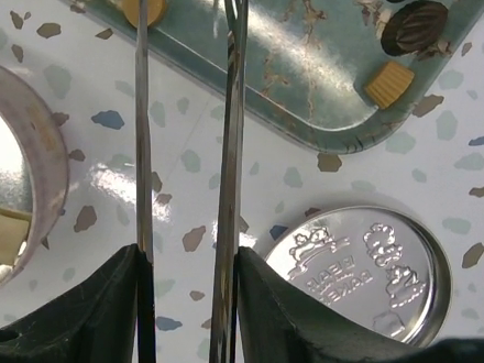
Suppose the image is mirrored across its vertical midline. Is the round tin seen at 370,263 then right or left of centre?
left
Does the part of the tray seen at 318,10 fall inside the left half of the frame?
no
